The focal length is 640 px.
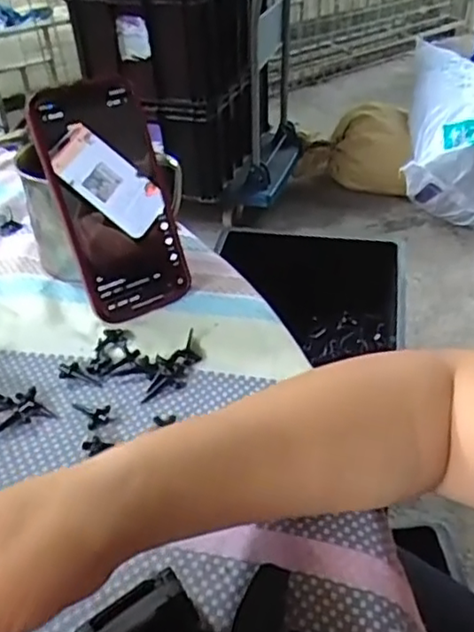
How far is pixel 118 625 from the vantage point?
10.73 inches

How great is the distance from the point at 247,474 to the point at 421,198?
192.7 cm

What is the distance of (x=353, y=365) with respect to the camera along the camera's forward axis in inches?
13.34

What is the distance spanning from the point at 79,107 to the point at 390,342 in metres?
1.193

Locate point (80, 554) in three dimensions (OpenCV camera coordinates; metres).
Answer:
(-0.053, 0.080, 0.219)

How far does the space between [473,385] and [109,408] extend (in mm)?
211

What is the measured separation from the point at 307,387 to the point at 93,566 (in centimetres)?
13.7

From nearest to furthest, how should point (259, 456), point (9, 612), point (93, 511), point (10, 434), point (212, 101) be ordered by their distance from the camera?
point (9, 612) → point (93, 511) → point (259, 456) → point (10, 434) → point (212, 101)

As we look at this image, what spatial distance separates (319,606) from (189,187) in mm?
1805

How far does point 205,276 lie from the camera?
0.499m

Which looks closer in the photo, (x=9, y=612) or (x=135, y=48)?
(x=9, y=612)

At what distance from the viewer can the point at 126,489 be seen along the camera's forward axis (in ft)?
0.765

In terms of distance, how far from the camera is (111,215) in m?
0.444

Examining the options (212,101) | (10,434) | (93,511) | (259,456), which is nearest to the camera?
(93,511)

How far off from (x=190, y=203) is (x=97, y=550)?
1898mm

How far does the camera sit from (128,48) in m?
1.829

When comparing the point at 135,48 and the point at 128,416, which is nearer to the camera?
the point at 128,416

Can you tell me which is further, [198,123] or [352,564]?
[198,123]

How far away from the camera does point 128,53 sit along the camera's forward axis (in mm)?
1846

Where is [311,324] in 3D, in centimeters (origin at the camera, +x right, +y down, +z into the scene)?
(18.3, 2.2, 156.5)

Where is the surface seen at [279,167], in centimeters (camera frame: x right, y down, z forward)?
(14.0, -48.9, 207.3)

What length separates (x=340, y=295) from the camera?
1503mm

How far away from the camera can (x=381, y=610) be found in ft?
0.952
